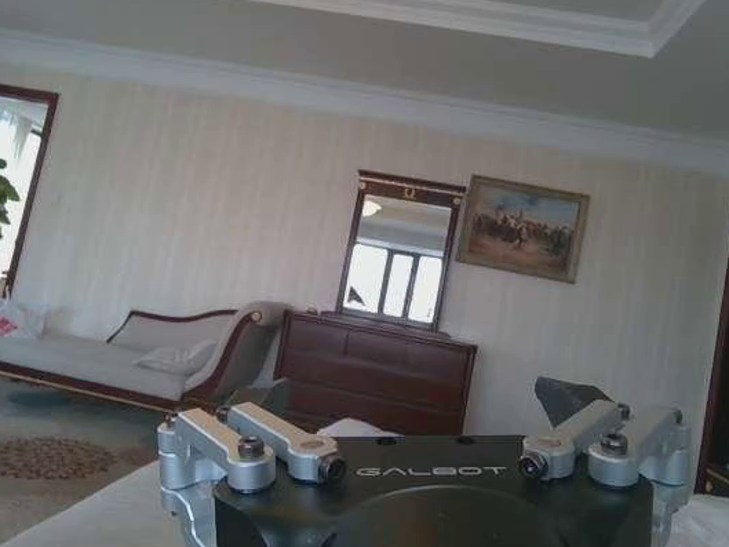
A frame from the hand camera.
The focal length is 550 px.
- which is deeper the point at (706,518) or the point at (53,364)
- the point at (53,364)
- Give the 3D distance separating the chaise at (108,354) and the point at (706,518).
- 312 centimetres
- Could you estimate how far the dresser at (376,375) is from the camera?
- 319 centimetres
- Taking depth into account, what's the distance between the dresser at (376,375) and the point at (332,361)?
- 27 centimetres
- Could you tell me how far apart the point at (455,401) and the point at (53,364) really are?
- 229 centimetres
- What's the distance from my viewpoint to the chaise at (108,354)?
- 333 centimetres
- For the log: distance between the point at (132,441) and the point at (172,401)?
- 32 centimetres
